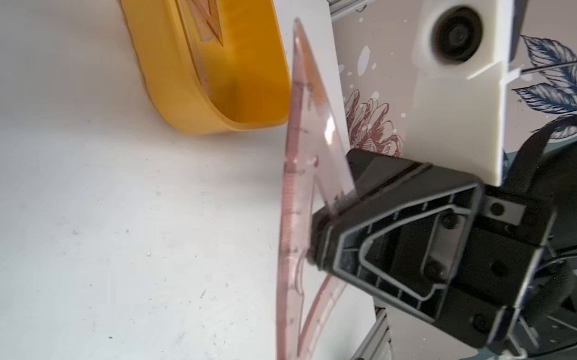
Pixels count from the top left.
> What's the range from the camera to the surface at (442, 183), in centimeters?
13.3cm, roughly.
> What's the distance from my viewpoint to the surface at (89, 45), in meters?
It's roughly 0.240m from the lens.
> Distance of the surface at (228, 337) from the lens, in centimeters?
Maybe 30.3cm.
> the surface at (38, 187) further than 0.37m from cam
no
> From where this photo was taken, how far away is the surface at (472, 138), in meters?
Somewhere near 0.131m.
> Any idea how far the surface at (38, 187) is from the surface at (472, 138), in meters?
Roughly 0.239m in a straight line.
